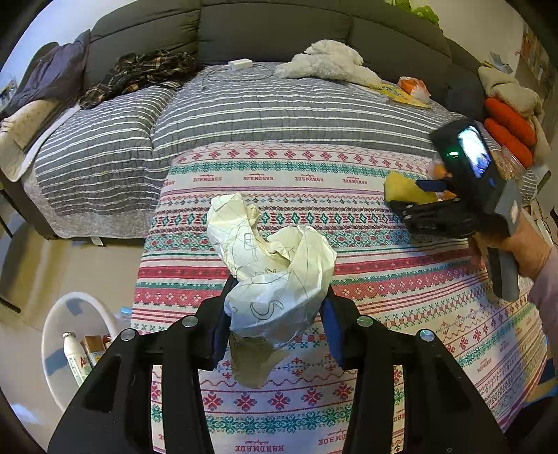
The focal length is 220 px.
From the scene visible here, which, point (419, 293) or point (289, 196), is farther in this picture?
point (289, 196)

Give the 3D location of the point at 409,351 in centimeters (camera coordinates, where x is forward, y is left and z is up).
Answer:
(6.1, -5.0, -4.8)

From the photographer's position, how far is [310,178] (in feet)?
0.97

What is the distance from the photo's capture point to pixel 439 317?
0.19 metres

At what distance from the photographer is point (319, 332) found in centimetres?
17.9

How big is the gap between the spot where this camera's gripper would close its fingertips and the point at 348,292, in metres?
0.11

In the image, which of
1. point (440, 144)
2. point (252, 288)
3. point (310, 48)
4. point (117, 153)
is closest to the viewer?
point (252, 288)

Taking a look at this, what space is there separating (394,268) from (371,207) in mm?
92

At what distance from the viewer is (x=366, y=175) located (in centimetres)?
31.2

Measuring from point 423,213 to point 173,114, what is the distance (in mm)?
437

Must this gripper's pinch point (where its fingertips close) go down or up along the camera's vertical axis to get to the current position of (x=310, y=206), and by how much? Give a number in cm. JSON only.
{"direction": "up", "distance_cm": 6.2}

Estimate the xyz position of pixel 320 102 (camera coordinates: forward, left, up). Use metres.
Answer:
(0.353, -0.078, 0.238)

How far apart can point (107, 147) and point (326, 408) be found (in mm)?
519

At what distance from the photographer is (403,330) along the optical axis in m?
0.18

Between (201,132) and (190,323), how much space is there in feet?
1.10

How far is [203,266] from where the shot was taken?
209 mm

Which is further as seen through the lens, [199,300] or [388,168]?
[388,168]

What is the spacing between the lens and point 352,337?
0.07 metres

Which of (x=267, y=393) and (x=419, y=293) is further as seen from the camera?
(x=419, y=293)

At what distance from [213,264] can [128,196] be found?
1.105 ft

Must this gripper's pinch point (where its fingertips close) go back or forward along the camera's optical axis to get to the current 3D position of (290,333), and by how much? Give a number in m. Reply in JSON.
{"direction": "back", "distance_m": 0.030}

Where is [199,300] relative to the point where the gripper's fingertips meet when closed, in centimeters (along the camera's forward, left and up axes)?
(5.7, 7.6, -3.4)

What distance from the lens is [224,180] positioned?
28.1cm

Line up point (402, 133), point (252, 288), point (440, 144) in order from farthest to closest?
1. point (402, 133)
2. point (440, 144)
3. point (252, 288)

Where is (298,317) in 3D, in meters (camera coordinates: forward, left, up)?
(0.094, -0.009, -0.041)

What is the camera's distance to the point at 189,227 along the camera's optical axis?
0.23 m

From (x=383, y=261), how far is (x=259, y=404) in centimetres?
20.0
